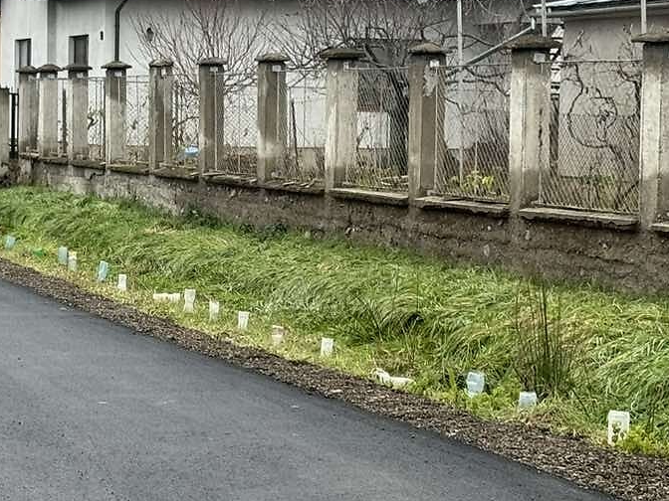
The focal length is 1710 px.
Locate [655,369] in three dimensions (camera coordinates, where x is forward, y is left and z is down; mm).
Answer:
(11001, -2000, 746)

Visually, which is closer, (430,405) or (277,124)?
(430,405)

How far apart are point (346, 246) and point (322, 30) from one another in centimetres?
1198

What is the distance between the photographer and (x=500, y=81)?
2130cm

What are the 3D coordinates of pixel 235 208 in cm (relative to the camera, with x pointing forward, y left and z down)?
(2174, 126, -54)

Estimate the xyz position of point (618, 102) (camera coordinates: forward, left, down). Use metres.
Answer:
(14.98, -2.41, -1.26)

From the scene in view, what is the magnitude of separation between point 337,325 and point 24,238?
976cm

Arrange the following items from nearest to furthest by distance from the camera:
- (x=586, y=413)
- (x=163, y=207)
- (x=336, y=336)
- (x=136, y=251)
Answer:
1. (x=586, y=413)
2. (x=336, y=336)
3. (x=136, y=251)
4. (x=163, y=207)

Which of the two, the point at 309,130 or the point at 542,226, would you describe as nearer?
the point at 542,226

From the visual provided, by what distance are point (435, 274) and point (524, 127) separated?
1542 mm

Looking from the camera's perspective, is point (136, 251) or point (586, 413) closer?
point (586, 413)

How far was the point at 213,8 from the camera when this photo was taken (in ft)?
102

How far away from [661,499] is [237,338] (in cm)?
591

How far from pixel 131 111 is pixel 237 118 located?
4101 millimetres

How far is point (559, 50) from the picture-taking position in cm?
1593

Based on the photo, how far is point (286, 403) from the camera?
1071 cm

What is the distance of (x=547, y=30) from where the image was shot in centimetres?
2538

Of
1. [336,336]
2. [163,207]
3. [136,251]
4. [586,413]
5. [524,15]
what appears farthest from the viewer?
[524,15]

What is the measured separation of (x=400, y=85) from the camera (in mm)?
23239

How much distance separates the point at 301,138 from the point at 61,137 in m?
10.1

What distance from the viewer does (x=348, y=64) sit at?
19.6m

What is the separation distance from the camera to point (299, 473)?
8.61 m

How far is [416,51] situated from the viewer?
17591 millimetres
